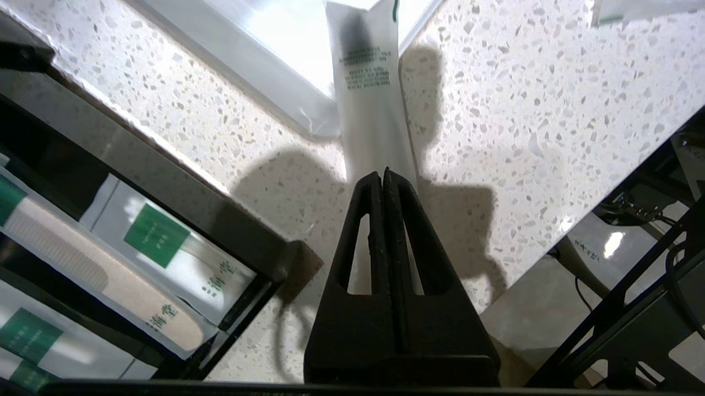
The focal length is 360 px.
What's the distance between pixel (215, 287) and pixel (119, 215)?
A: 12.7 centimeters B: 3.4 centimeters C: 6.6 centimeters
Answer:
C
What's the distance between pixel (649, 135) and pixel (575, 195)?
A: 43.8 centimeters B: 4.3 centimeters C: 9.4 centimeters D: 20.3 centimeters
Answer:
B
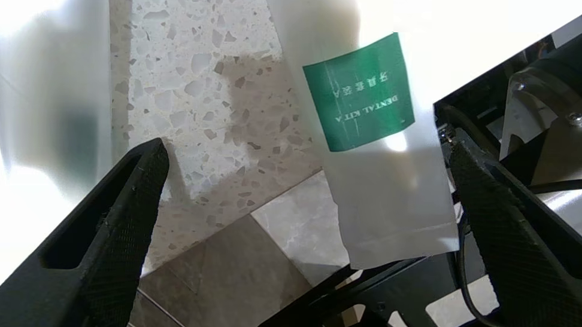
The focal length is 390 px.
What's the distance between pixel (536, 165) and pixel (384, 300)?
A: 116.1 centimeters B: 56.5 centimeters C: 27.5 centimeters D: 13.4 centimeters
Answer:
D
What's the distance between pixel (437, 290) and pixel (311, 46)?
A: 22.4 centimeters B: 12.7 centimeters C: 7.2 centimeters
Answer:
A
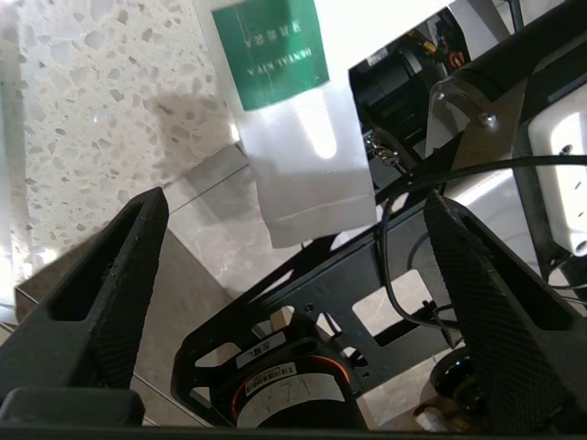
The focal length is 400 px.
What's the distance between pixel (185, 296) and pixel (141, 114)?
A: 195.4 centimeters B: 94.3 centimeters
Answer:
B
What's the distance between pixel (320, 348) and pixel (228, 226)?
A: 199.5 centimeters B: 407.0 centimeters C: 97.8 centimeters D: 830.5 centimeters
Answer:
C
